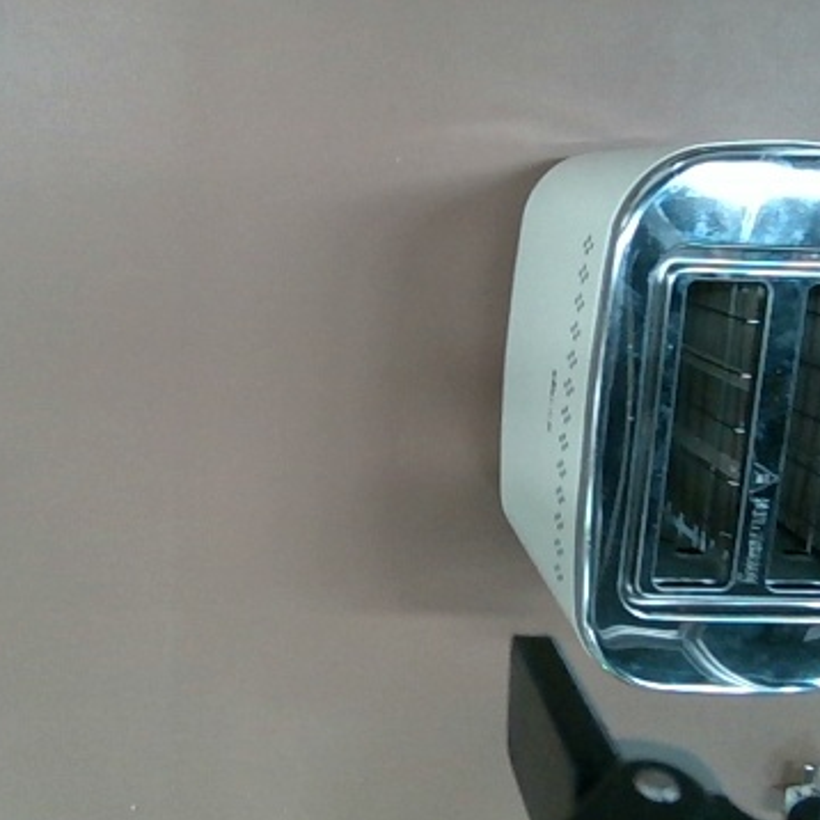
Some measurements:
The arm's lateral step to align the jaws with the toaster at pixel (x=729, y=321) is 19.4 centimetres to the right.
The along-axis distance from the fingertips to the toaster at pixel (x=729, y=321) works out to 22.6 centimetres.
